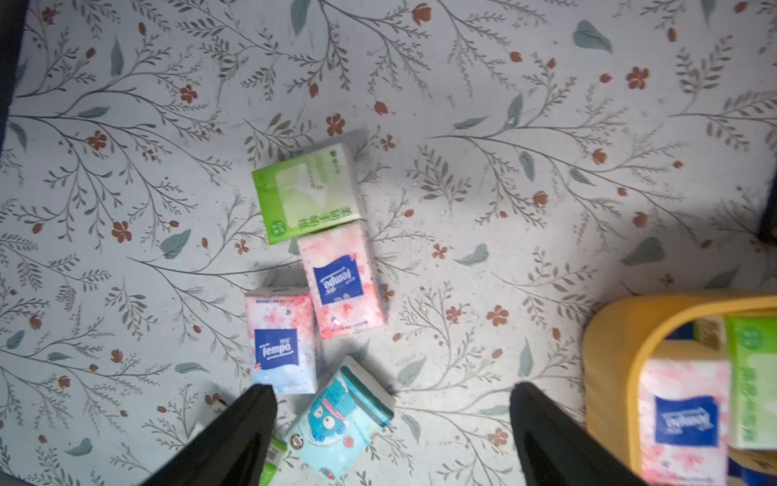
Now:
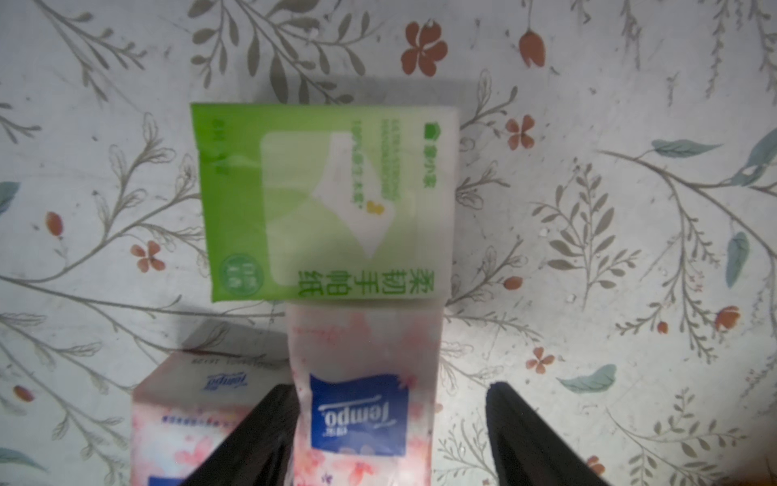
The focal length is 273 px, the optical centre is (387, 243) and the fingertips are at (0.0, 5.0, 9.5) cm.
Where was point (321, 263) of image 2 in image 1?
[305, 214]
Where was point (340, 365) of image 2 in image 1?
[324, 258]
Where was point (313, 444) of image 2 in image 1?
[322, 302]
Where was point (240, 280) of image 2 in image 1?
[278, 230]
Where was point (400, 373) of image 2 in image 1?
[349, 253]
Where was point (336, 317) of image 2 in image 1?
[318, 237]
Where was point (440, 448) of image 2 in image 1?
[401, 318]
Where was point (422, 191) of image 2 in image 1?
[336, 176]
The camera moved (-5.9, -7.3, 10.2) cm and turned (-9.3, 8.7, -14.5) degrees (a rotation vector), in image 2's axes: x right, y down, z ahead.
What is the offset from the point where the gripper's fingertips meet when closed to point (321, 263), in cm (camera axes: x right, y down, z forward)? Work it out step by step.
Same point in image 1: (305, 214)
Lens distortion: small
Corrected for the turn = (305, 214) rotated by (9.3, -8.7, 14.5) degrees = (270, 138)
Parallax in y = 138 − 263 = -125 px
Pixels from centre = 138 − 243 = -105 px
Depth = (focal length × move down − pixels from centre × move ahead) / parallax = (273 × (-7.3) − (-105) × 10.2) / (-125) = (-1992.9 − (-1071)) / (-125) = -921.9 / (-125) = 7.4 cm
Right of the camera = (x − centre x) × depth / focal length = (321 − 387) × 7.4 / 273 = -1.8 cm
Down from the camera = (y − centre y) × depth / focal length = (263 − 243) × 7.4 / 273 = 0.5 cm
Offset = (right, down, depth) − fingertips = (-1.8, 0.5, 7.4) − (0.0, 5.0, 9.5) = (-1.8, -4.5, -2.1) cm
Would the fingertips close on that exact spot? no
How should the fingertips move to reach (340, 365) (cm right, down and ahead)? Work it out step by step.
Same point in image 1: (324, 258)
Lens distortion: small
Corrected for the turn = (324, 258) rotated by (9.3, -8.7, 14.5) degrees = (282, 191)
Parallax in y = 191 − 365 = -174 px
Pixels from centre = 191 − 243 = -52 px
Depth = (focal length × move down − pixels from centre × move ahead) / parallax = (273 × (-7.3) − (-52) × 10.2) / (-174) = (-1992.9 − (-530.4)) / (-174) = -1462.5 / (-174) = 8.4 cm
Right of the camera ≈ -1.5 cm
Down from the camera ≈ 3.5 cm
Offset = (right, down, depth) − fingertips = (-1.5, 3.5, 8.4) − (0.0, 5.0, 9.5) = (-1.5, -1.5, -1.1) cm
Would the fingertips close on that exact spot? no
